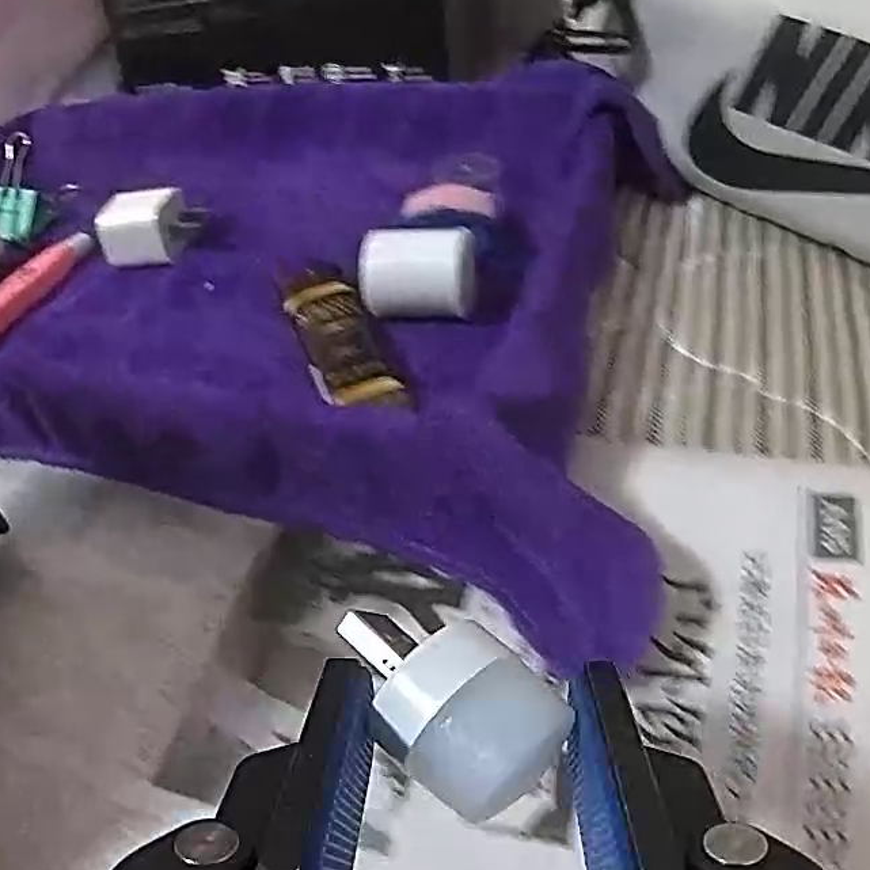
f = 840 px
Give me the width of the white roll seen at (420, 274), please. Roughly is fine.

4 cm

What's the z-distance of the white roll seen at (420, 274) from the camera? Roughly is fine.

25 cm

Please estimate how far the pink pen seen at (34, 281) lies from the white roll seen at (420, 274). Roughly is fine.

17 cm

Please tell me the depth of the pink pen as seen from the camera. Roughly is fine.

31 cm

